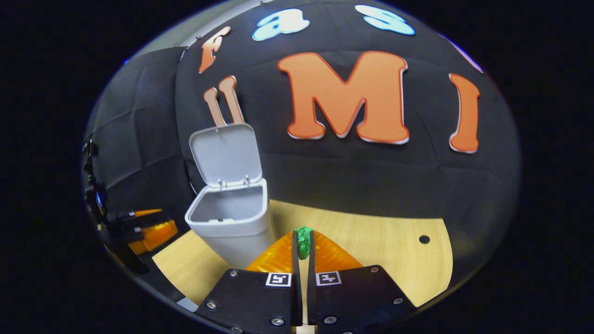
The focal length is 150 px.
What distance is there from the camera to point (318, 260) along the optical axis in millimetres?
87

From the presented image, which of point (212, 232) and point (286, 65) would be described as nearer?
point (212, 232)

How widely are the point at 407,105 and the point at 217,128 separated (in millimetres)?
615

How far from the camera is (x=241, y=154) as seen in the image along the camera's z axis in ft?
1.544

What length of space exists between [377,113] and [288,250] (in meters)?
0.487

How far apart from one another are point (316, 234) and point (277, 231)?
571 millimetres

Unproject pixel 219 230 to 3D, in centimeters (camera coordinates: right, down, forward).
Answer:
(-18.4, 16.2, 29.9)

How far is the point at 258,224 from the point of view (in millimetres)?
321

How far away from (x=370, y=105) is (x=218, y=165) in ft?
1.847

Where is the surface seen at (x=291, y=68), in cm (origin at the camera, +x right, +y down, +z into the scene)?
(-2.1, -41.3, 41.9)

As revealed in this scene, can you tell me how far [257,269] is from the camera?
0.073 m

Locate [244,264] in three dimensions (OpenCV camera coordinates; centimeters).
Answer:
(-18.0, 36.4, 39.8)

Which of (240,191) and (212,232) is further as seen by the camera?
(240,191)

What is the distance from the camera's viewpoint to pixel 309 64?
1.273 feet

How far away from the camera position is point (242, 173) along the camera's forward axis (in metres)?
0.513

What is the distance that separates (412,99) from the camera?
0.313 m

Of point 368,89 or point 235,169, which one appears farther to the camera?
point 235,169

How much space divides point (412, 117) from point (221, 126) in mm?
614

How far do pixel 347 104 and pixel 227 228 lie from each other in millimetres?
529

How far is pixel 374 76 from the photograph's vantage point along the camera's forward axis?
33.3 cm

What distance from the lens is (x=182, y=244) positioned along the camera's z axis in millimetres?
522
